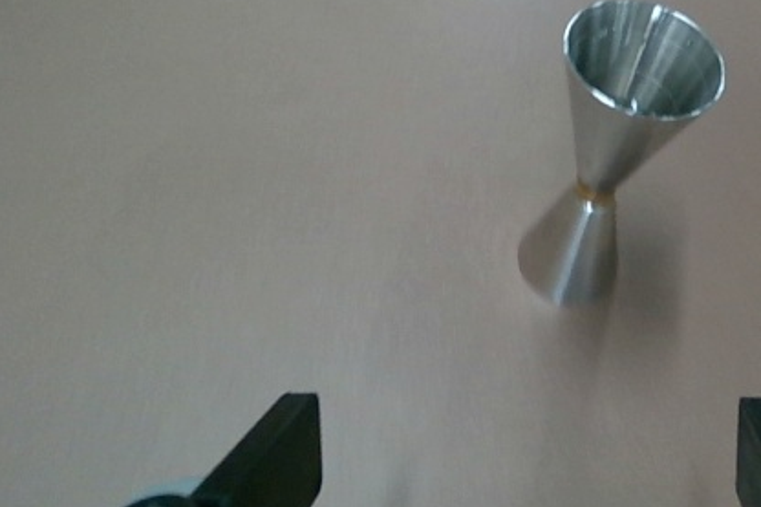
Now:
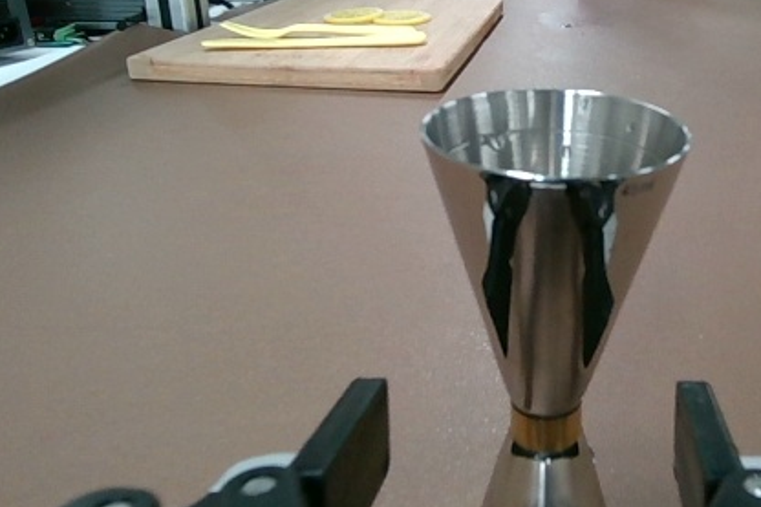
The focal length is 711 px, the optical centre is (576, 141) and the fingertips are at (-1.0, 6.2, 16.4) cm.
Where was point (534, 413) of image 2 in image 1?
[589, 184]
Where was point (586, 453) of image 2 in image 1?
[613, 208]
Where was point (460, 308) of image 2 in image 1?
[526, 41]
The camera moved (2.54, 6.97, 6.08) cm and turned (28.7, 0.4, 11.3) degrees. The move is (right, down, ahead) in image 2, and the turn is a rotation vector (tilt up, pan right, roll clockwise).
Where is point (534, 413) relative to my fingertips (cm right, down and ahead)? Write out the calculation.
Same point in image 1: (589, 184)
Lens distortion: small
Without the rotation = (589, 184) rotated by (-28.7, -0.4, -11.3) degrees = (635, 581)
Disparity in y = 581 − 413 = 168 px
Pixels from centre = 581 − 141 = 440 px
Depth = (focal length × move down − pixels from centre × move ahead) / disparity = (711 × 6.97 − 440 × 6.08) / 168 = (4955.67 − 2675.2) / 168 = 2280.47 / 168 = 13.6 cm
Right of the camera = (x − centre x) × depth / focal length = (534 − 576) × 13.6 / 711 = -0.8 cm
Down from the camera = (y − centre y) × depth / focal length = (413 − 141) × 13.6 / 711 = 5.2 cm
Offset = (right, down, depth) − fingertips = (-0.8, 5.2, 13.6) − (-1.0, 6.2, 16.4) = (0.2, -1.0, -2.8) cm
Between the fingers? maybe
